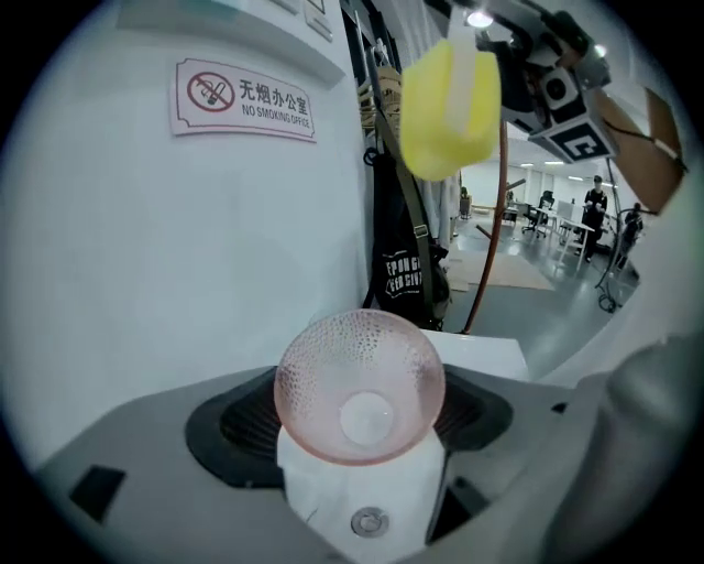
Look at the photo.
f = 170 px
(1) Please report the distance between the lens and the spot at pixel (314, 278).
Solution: 317 mm
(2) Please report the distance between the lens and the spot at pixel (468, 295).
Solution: 1405 mm
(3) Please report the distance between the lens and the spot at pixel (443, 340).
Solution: 282 mm
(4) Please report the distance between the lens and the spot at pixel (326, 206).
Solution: 324 mm
